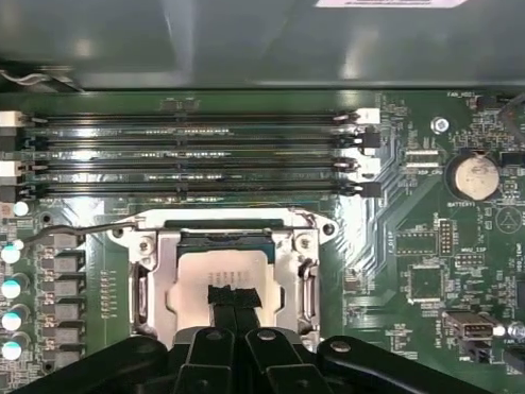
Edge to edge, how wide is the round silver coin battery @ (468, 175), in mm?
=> 20
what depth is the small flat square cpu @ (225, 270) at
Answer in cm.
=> 18.2
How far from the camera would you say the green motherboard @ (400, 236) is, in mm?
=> 192
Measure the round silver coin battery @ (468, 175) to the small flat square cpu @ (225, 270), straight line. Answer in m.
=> 0.117
